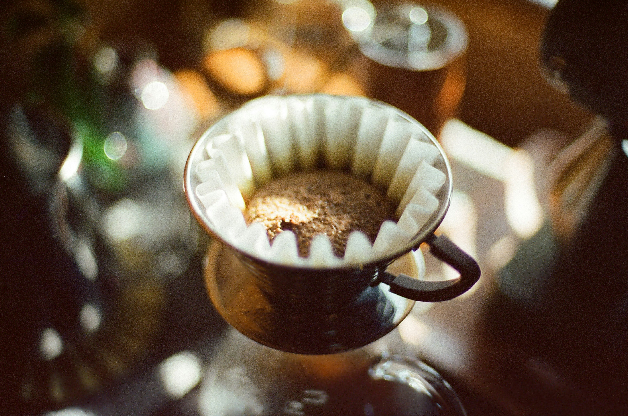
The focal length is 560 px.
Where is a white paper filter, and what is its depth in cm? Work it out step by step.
Pixel: (309, 144)
Opposite edges: (194, 171), (444, 173)
Size in the image = √((444 − 194)² + (173 − 171)²) = 250 px
Physical size ≈ 11.8 cm
Depth = focal length × physical size / size in the image = 560 × 11.8 / 250 = 26.4 cm
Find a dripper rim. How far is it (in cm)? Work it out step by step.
Pixel: (335, 267)
Opposite edges: (183, 186), (450, 198)
Size in the image = √((450 − 183)² + (198 − 186)²) = 267 px
Physical size ≈ 10.4 cm
Depth = focal length × physical size / size in the image = 560 × 10.4 / 267 = 21.8 cm
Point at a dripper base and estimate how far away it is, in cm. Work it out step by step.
Pixel: (301, 314)
Opposite edges: (210, 297), (400, 320)
Size in the image = √((400 − 210)² + (320 − 297)²) = 191 px
Physical size ≈ 8.7 cm
Depth = focal length × physical size / size in the image = 560 × 8.7 / 191 = 25.5 cm
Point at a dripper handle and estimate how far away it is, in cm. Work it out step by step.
Pixel: (437, 286)
Opposite edges: (390, 290), (476, 261)
Size in the image = √((476 − 390)² + (290 − 261)²) = 91 px
Physical size ≈ 3.6 cm
Depth = focal length × physical size / size in the image = 560 × 3.6 / 91 = 22.2 cm
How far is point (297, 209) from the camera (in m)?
0.256
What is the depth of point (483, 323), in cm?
34.1
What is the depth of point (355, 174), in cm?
28.5
